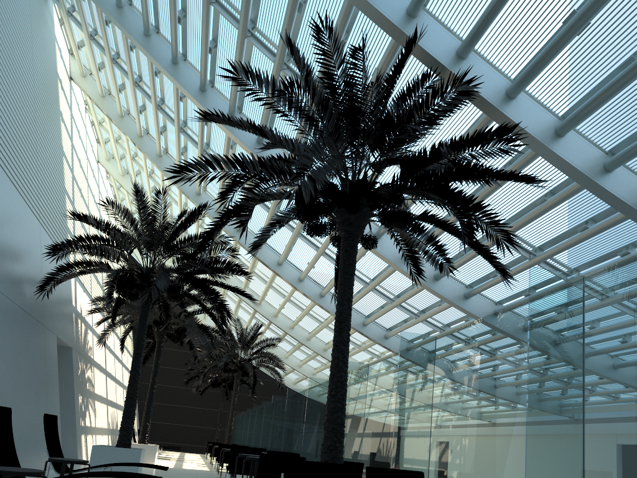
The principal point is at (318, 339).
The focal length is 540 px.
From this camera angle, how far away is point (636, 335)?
3918 mm

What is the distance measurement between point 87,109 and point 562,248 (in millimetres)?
19957

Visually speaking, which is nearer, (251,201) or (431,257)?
(251,201)

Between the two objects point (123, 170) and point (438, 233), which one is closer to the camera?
point (438, 233)

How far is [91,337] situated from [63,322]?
4.58m

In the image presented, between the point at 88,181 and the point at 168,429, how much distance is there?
18.7m

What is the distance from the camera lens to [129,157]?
2210cm

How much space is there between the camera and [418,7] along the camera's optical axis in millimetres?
7902

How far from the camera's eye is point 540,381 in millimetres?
4295

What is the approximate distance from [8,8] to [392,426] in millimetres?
12055

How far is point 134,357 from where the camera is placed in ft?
40.6

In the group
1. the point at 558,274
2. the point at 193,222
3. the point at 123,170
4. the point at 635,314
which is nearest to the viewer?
the point at 635,314

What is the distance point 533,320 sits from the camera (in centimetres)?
438

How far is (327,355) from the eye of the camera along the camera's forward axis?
25.9 meters

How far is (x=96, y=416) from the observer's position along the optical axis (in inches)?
743

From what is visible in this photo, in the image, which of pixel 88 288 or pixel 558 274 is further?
pixel 88 288

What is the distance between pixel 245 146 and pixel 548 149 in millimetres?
7876

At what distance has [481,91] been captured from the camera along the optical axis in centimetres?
815

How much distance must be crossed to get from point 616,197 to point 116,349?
23.0 meters

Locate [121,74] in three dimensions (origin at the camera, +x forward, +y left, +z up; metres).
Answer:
(17.57, 6.38, 8.58)

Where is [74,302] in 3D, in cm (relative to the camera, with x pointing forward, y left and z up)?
(1666, 748, 114)

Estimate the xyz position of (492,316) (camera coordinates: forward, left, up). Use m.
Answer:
(5.93, -1.90, 0.26)

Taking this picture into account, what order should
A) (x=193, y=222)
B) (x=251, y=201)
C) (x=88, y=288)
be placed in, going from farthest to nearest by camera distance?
1. (x=88, y=288)
2. (x=193, y=222)
3. (x=251, y=201)
